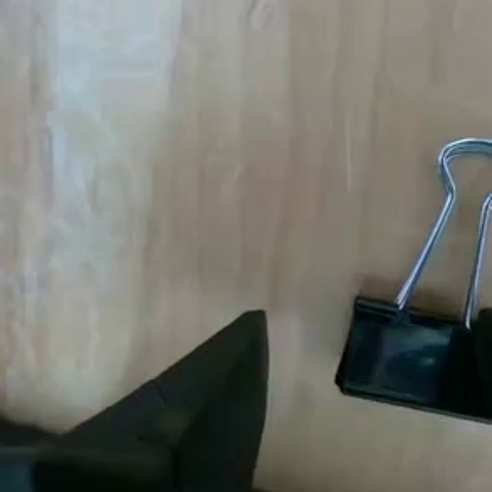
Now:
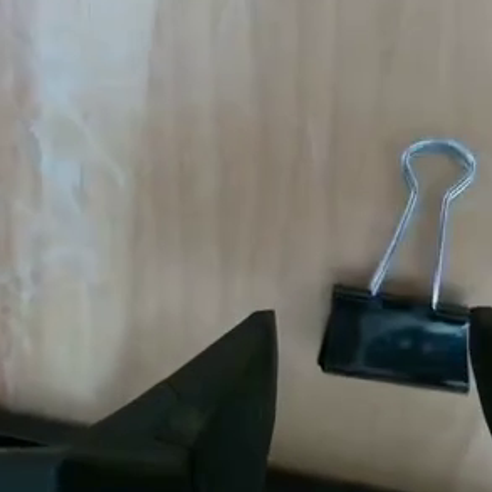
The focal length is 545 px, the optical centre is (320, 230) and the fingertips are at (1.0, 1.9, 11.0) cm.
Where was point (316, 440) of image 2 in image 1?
[335, 474]
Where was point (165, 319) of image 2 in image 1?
[177, 330]
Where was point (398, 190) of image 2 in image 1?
[437, 198]
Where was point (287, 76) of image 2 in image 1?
[324, 72]
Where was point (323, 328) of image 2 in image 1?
[343, 344]
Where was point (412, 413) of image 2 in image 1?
[439, 447]
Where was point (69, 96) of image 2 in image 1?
[87, 87]
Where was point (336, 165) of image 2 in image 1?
[370, 167]
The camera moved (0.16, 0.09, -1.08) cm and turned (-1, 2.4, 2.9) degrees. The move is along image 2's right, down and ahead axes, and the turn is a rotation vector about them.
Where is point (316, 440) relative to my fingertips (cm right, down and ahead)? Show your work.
Match in image 1: (335, 474)
Lens distortion: small
Without the rotation = (335, 474) rotated by (1, -2.4, -2.9) degrees = (324, 462)
Parallax in y = 462 - 440 = 22 px
Pixels from centre = 462 - 230 = 232 px
Depth = (focal length * move down - pixels from centre * move ahead) / parallax = (545 * 0.09 - 232 * (-1.08)) / 22 = (49.05 - (-250.56)) / 22 = 299.61 / 22 = 13.6 cm
Right of the camera = (x - centre x) * depth / focal length = (316 - 320) * 13.6 / 545 = -0.1 cm
Down from the camera = (y - centre y) * depth / focal length = (440 - 230) * 13.6 / 545 = 5.2 cm
Offset = (right, down, depth) - fingertips = (-0.1, 5.2, 13.6) - (1.0, 1.9, 11.0) = (-1.1, 3.3, 2.6) cm
Between the fingers? no
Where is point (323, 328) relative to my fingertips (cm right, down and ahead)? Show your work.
Match in image 1: (343, 344)
Lens distortion: small
Without the rotation = (343, 344) rotated by (1, -2.4, -2.9) degrees = (326, 333)
Parallax in y = 333 - 328 = 5 px, too small to triangulate
Depth by eye ~ 12.9 cm
Right of the camera = (x - centre x) * depth / focal length = (323 - 320) * 12.9 / 545 = 0.1 cm
Down from the camera = (y - centre y) * depth / focal length = (328 - 230) * 12.9 / 545 = 2.3 cm
Offset = (right, down, depth) - fingertips = (0.1, 2.3, 12.9) - (1.0, 1.9, 11.0) = (-0.9, 0.4, 1.9) cm
Between the fingers? no
